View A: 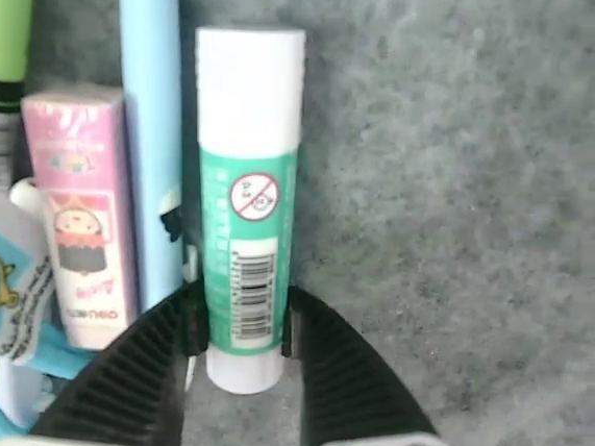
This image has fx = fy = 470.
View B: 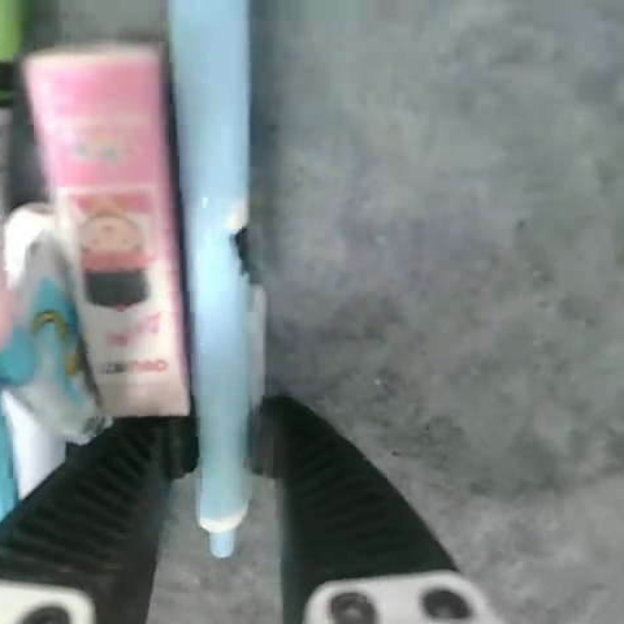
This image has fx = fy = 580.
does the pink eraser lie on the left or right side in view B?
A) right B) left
B) left
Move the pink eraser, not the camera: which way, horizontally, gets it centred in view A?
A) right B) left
A) right
